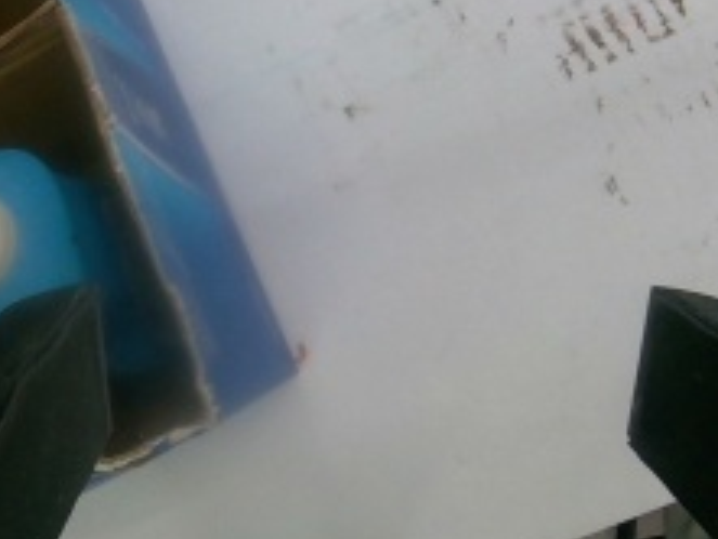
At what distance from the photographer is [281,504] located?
1.250ft

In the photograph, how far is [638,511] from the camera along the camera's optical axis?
0.373 metres

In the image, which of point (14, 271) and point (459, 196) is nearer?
point (14, 271)

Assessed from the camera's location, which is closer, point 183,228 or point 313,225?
point 183,228

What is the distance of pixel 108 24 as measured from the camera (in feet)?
0.929

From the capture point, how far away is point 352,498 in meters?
0.380

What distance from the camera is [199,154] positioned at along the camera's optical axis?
0.371 m

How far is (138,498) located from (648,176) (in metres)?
0.326

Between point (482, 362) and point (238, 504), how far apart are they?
15.4 centimetres

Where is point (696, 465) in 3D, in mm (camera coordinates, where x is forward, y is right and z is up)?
(88, 40, -24)

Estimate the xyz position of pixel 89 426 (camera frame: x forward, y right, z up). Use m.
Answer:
(0.091, -0.036, -0.021)

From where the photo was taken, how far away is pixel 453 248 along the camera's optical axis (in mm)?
383

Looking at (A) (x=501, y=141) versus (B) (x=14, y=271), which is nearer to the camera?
(B) (x=14, y=271)

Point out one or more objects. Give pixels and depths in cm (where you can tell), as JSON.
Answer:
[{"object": "blue bottle", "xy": [24, 241], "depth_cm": 21.8}, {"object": "box", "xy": [180, 209]}]

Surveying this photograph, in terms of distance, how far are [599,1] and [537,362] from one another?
0.195 metres

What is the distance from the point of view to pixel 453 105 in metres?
0.387

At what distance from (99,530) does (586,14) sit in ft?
1.281

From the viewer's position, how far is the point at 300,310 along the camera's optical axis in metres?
0.385
